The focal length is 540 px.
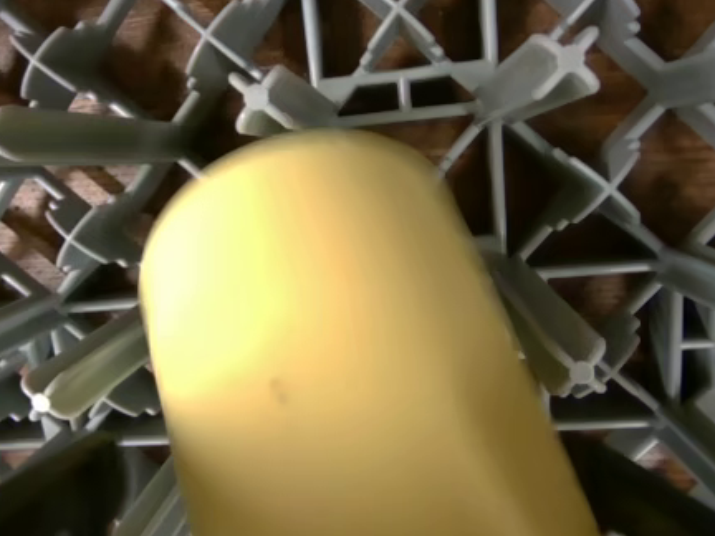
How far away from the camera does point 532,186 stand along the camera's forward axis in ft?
0.57

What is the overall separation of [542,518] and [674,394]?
0.12 meters

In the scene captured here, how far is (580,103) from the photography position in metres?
0.17

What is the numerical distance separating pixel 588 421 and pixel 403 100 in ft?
0.39

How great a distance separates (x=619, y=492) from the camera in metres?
0.08

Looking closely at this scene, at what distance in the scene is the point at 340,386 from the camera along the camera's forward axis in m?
0.08

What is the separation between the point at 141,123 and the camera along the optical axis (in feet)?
0.47

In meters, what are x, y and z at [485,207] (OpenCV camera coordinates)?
(0.041, -0.020, 0.175)

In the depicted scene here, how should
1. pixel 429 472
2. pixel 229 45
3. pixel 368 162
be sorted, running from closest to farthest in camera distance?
pixel 429 472 → pixel 368 162 → pixel 229 45

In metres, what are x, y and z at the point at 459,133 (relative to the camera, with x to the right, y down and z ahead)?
(0.032, -0.043, 0.171)

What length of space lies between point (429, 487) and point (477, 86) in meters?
0.12

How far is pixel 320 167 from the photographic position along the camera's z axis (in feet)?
0.31

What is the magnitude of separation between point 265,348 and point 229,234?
0.02 m

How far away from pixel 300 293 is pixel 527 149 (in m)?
0.11

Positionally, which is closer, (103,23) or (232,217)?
(232,217)

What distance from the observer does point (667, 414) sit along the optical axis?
6.77 inches

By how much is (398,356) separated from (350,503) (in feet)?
0.07

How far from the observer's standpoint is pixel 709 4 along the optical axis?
0.16m

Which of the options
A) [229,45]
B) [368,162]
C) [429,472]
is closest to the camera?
[429,472]

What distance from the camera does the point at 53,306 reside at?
0.598 ft

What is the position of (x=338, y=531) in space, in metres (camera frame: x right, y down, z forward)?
(-0.003, 0.037, 0.075)

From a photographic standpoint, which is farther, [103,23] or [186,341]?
[103,23]

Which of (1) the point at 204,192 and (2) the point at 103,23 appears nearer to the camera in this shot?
(1) the point at 204,192
